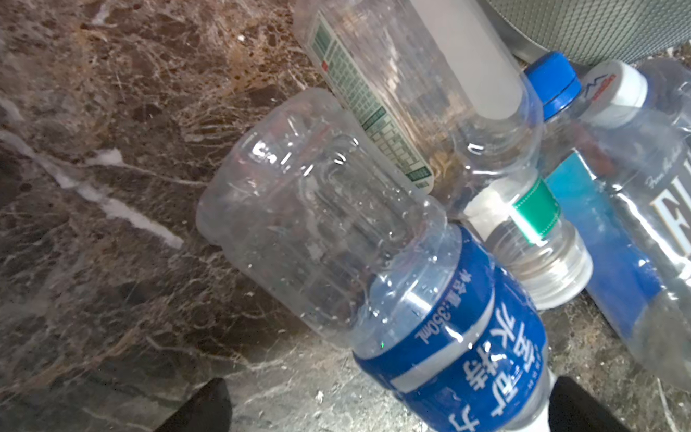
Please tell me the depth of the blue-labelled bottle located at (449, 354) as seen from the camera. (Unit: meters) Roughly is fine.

0.11 m

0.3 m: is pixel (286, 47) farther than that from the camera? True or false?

False

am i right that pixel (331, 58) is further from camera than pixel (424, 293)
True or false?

True

